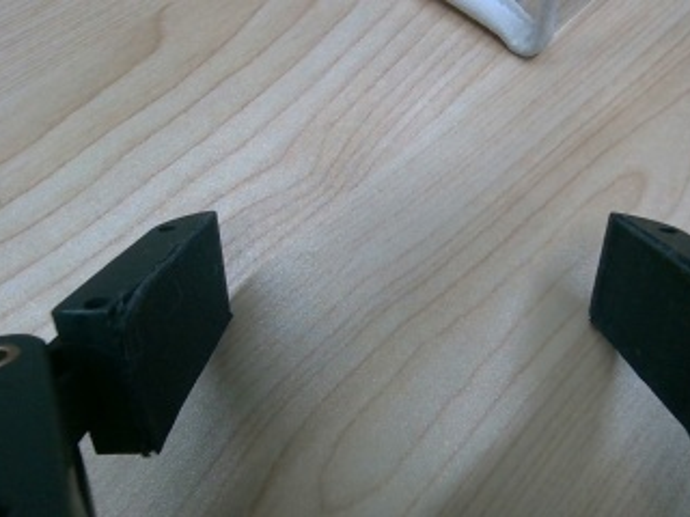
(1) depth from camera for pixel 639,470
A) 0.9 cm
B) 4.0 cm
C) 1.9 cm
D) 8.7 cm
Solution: D
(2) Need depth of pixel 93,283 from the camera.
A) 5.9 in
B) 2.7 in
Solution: B
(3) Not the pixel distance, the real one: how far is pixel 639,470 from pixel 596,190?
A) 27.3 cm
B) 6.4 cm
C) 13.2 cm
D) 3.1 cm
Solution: B
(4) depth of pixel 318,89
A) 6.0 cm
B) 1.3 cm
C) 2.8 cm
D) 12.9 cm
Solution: D
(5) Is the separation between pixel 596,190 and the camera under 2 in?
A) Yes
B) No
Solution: B
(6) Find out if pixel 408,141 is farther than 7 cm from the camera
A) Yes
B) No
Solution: A
